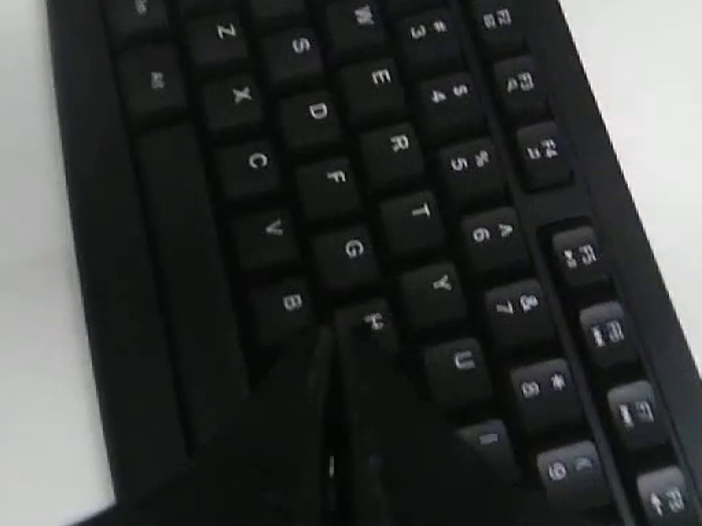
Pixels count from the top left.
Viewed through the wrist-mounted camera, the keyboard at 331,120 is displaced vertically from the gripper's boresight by 3.6 centimetres up.
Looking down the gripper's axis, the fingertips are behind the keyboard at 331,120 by 7.6 centimetres.
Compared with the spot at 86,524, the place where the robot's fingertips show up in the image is higher.
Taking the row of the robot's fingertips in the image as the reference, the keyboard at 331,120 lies above it.
